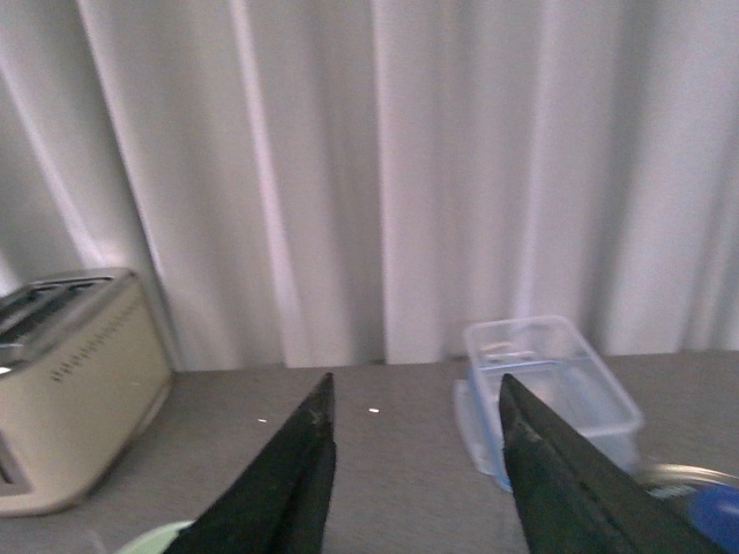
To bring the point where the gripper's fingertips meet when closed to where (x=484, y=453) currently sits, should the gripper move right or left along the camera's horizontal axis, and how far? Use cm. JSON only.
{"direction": "right", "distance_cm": 11.0}

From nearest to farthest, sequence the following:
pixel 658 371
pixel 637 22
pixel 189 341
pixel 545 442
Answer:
pixel 545 442, pixel 637 22, pixel 658 371, pixel 189 341

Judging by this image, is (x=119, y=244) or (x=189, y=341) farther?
(x=189, y=341)

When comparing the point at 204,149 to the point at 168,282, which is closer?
the point at 204,149

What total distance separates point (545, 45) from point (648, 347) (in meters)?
0.413

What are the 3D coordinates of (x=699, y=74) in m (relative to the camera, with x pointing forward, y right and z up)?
(0.463, 0.334, 0.212)

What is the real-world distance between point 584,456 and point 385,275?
51.8cm

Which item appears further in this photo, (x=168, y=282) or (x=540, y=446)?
(x=168, y=282)

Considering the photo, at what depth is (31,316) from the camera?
0.503 m

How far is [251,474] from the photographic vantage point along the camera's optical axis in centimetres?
6.9

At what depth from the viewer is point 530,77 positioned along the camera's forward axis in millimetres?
483

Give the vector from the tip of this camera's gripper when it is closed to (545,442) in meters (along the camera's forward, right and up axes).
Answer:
(-0.024, 0.022, -0.004)

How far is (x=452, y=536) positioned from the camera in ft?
1.305

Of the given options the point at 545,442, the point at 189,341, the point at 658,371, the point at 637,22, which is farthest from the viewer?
the point at 189,341

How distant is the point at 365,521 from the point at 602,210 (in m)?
0.441

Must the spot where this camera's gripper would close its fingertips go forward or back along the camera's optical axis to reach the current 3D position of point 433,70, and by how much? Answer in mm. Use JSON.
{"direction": "forward", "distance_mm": 371}

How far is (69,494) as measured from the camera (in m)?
0.459

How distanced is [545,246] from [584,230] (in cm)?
4.9

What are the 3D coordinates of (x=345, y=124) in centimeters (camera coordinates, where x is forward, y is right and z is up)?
(51.6, -2.7, 17.8)

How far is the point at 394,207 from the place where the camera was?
1.779 feet

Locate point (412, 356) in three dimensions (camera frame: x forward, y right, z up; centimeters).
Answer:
(64.5, 6.0, -10.3)

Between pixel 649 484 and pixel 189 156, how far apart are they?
0.584 m

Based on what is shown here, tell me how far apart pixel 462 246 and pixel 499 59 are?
0.709ft

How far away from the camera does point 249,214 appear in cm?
56.9

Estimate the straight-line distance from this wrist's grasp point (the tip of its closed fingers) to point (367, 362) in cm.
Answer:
56.5

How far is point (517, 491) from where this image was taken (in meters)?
0.088

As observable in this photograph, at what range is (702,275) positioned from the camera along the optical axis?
584 mm
